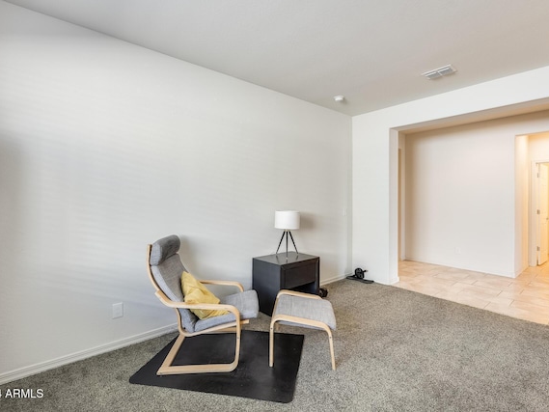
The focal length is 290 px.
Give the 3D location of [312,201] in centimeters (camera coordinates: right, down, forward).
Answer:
(55, -7, 413)

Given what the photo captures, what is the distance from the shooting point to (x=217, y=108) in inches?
123

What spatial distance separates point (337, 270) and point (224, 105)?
294 centimetres

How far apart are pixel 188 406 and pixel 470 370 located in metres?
2.03

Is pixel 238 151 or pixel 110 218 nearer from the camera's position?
pixel 110 218

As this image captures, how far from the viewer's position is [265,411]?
5.70ft

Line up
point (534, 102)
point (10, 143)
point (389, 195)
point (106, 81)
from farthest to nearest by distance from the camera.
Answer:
point (389, 195) > point (534, 102) > point (106, 81) > point (10, 143)

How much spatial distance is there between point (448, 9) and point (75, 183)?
10.2ft

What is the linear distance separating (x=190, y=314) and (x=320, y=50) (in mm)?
2536

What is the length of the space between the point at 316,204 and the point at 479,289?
2.58 metres

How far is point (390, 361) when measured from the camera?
2.24 meters

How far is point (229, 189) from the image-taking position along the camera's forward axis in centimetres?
321

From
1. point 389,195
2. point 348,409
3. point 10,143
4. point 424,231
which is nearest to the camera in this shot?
point 348,409

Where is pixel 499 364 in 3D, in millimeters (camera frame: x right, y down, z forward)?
(1756, 1234, 2169)

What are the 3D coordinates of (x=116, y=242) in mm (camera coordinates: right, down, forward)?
(-1359, 315, 2506)

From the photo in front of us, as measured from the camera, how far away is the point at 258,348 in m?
2.47

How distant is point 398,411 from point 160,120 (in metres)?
2.95

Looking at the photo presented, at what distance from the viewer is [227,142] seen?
319cm

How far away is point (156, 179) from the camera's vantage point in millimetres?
2714

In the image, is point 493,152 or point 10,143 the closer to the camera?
point 10,143

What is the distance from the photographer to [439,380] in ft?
6.53

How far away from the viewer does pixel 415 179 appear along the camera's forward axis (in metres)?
5.82

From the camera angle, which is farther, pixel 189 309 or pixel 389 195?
pixel 389 195
